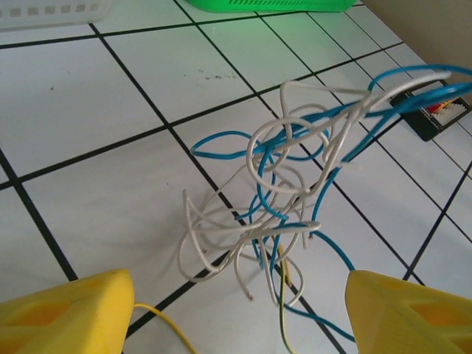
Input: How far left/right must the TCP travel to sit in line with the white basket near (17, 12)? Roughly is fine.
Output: Roughly 14 cm to the left for the white basket near (17, 12).
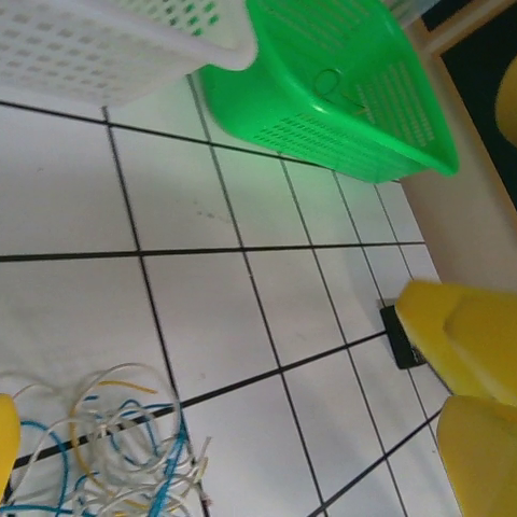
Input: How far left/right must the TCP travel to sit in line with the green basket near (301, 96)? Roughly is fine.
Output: Roughly 6 cm to the right for the green basket near (301, 96).
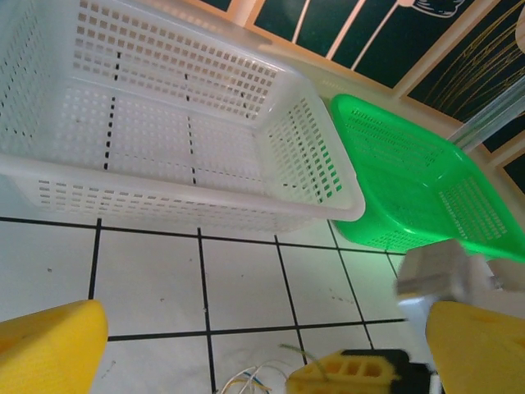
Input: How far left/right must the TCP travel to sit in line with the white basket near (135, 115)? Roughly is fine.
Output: Roughly 16 cm to the left for the white basket near (135, 115).
